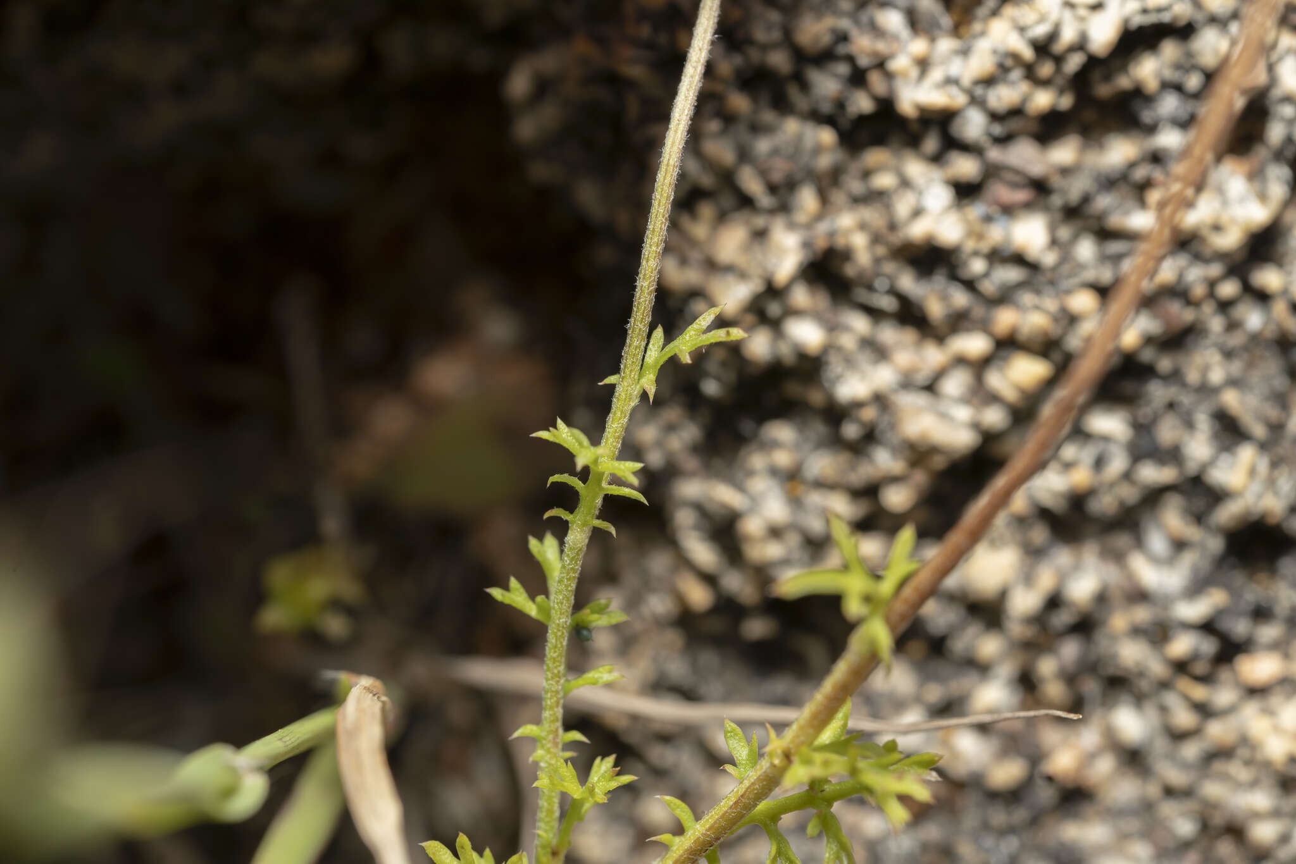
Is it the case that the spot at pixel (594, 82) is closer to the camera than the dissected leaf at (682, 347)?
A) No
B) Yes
A
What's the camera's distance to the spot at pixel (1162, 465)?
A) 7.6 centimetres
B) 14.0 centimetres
B
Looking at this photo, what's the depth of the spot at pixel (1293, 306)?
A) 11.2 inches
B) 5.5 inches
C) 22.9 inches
B
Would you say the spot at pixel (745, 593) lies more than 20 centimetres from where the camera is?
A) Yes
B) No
B
